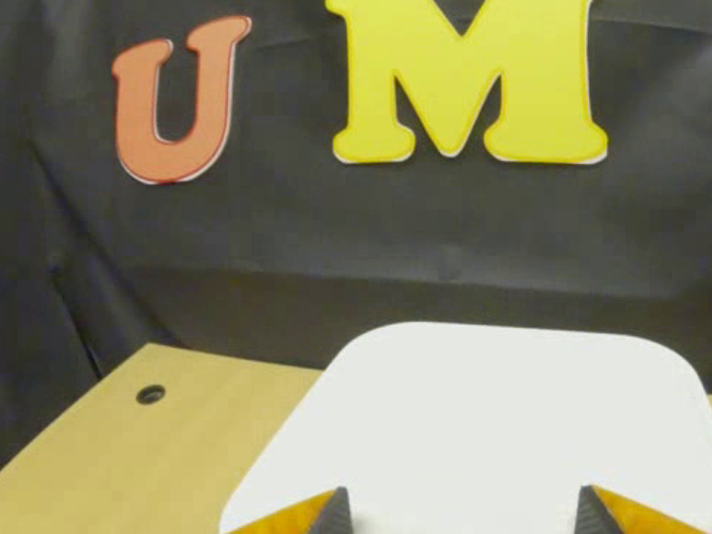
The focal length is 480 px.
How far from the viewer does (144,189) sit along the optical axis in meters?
0.763

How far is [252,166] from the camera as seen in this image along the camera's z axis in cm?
66.3

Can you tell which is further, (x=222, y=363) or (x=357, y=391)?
(x=222, y=363)

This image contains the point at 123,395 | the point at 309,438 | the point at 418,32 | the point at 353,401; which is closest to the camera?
the point at 309,438

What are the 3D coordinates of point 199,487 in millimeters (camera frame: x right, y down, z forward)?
(-219, 307, 518)

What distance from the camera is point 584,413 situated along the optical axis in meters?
0.193

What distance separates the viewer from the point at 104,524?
0.455 meters

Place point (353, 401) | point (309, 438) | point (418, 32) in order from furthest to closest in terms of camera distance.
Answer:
point (418, 32)
point (353, 401)
point (309, 438)

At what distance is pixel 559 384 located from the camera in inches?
8.60

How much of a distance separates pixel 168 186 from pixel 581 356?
0.703 meters

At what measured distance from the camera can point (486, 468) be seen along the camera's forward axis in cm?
17.3

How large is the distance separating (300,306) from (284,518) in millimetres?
589

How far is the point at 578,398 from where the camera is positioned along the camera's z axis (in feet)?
0.668

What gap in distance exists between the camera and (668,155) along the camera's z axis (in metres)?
0.432

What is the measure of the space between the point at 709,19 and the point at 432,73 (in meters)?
0.348

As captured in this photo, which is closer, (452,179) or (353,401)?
(353,401)

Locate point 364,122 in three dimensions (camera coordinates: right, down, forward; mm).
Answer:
(4, -210, 577)

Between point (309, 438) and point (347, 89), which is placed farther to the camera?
point (347, 89)

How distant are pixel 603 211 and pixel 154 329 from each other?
0.847 meters

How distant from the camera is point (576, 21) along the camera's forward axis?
1.400 feet

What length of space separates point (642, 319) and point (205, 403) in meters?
0.660

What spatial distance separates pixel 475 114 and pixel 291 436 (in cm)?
45.9

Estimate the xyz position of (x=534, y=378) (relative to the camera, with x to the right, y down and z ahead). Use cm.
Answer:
(9.2, 6.6, 22.6)
